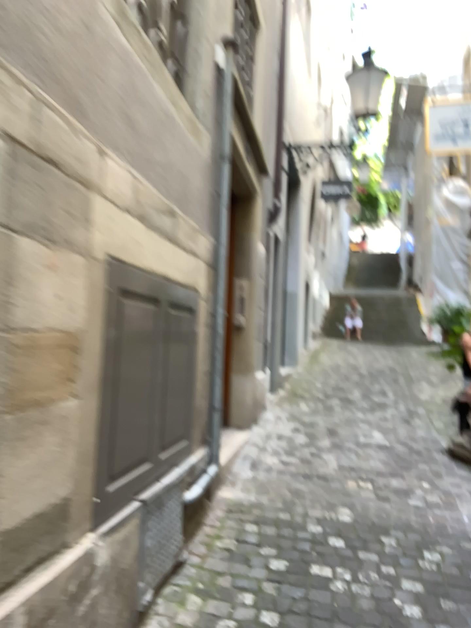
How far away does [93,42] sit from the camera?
1.61m

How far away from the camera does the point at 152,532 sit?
2113 mm

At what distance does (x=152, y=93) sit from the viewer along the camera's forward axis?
7.00ft

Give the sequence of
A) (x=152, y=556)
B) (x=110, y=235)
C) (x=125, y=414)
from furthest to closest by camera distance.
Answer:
(x=152, y=556) → (x=125, y=414) → (x=110, y=235)

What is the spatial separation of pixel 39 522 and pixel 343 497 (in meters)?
2.32

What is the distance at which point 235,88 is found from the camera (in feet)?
12.0

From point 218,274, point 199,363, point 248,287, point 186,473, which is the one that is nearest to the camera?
point 186,473

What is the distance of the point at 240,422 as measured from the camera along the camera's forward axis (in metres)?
4.75

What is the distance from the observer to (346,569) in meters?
2.46

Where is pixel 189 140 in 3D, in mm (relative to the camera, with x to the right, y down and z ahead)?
(-242, -877, 2697)

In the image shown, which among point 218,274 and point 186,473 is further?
point 218,274

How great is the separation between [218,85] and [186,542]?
261cm

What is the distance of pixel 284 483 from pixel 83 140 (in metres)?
2.63

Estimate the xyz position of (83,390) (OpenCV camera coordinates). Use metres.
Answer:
(-0.45, 0.23, 1.57)

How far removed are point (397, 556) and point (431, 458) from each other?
1.73 meters

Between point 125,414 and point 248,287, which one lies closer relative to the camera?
point 125,414

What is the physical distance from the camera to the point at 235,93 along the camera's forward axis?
3.68m

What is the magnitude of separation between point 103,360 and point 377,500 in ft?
7.43

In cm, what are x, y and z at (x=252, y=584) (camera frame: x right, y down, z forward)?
(7, 117, 228)

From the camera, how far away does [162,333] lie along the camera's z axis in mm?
2305

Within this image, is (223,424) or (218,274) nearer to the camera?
(218,274)

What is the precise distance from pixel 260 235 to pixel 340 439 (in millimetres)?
1973

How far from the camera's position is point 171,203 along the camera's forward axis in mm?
2410
